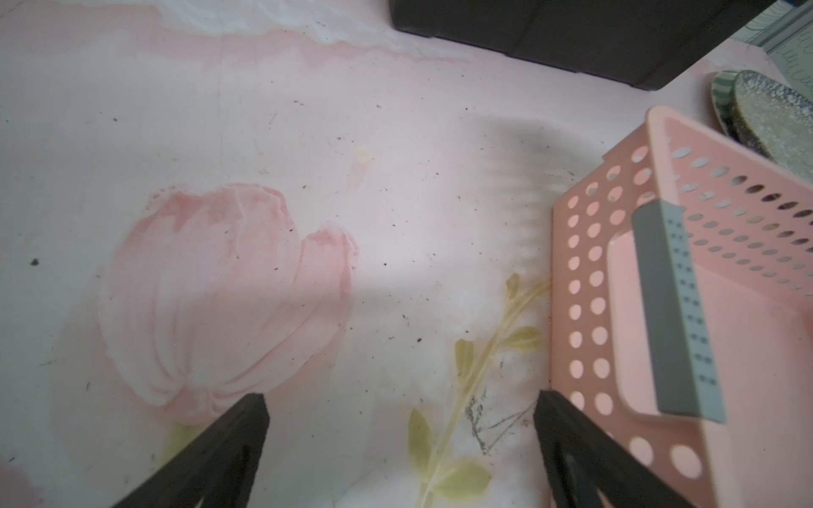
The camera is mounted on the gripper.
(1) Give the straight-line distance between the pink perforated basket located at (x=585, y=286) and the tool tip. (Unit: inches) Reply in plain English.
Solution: About 5.0 inches.
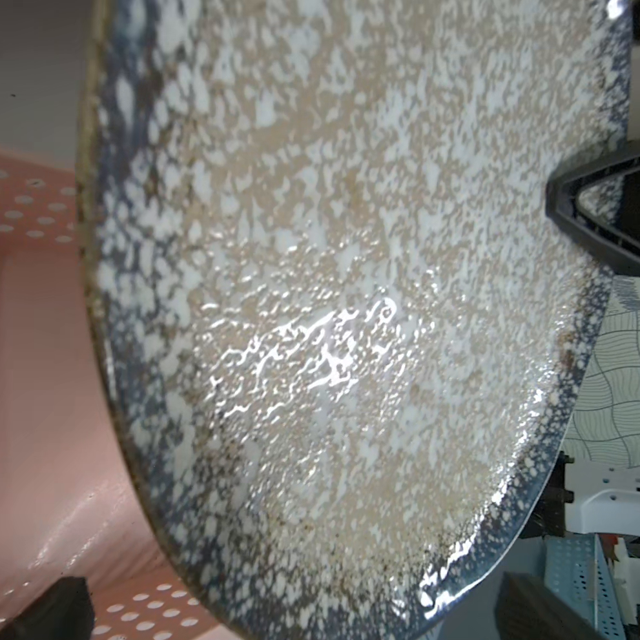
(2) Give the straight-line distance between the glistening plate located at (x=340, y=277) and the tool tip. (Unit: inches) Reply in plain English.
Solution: About 3.1 inches.
